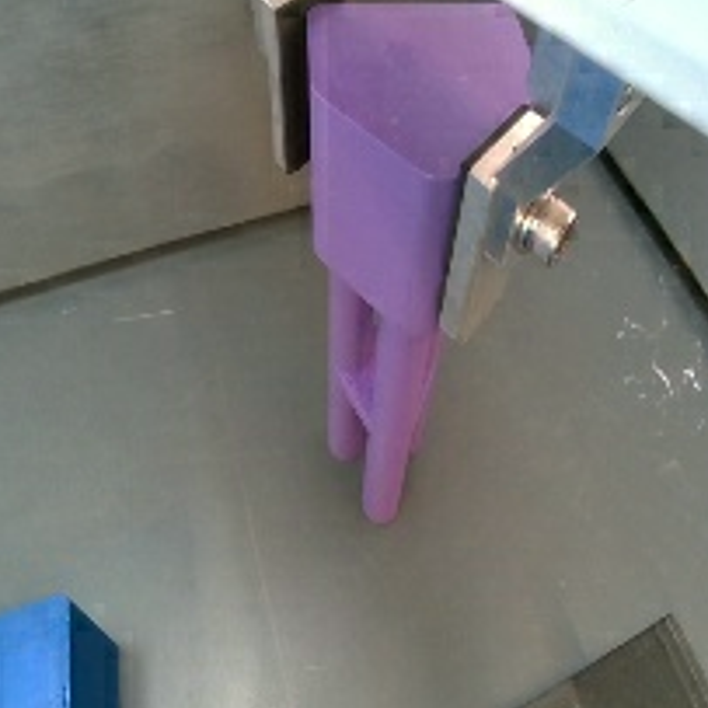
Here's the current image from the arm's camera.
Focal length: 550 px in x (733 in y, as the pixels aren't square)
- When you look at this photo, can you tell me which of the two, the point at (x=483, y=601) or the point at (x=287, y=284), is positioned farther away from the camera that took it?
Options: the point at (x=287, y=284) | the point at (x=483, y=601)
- the point at (x=287, y=284)
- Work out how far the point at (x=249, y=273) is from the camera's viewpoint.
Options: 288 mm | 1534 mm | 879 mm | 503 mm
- 288 mm
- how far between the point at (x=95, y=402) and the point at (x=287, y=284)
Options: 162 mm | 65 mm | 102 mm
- 102 mm
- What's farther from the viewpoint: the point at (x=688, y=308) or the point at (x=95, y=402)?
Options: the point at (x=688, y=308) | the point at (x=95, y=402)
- the point at (x=688, y=308)
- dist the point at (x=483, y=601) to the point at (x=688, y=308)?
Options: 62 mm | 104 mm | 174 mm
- 174 mm
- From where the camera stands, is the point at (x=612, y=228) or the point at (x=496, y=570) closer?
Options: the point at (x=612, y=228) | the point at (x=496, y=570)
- the point at (x=496, y=570)
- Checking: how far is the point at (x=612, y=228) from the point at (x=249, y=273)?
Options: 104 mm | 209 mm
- 209 mm
